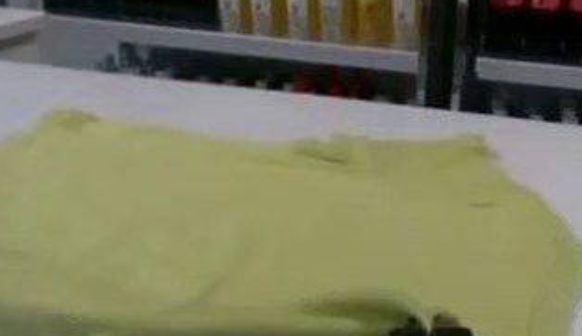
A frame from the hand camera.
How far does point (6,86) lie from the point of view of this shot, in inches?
Somewhere near 31.0 inches.
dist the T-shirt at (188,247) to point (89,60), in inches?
51.6 inches
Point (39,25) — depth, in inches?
I'd say 46.5 inches.
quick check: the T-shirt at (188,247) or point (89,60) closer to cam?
That would be the T-shirt at (188,247).
